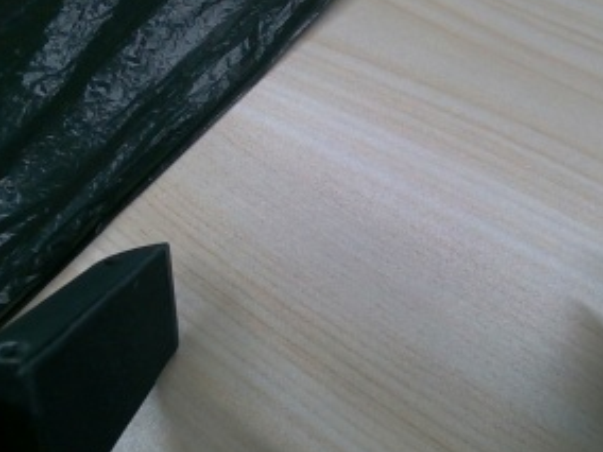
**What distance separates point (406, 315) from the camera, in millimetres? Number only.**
97

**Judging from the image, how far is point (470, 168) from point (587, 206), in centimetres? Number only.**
2.9

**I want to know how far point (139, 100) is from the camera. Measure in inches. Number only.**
5.2

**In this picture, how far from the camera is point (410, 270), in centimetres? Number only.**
10.2

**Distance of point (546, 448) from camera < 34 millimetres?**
nope

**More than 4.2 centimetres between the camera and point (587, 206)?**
yep

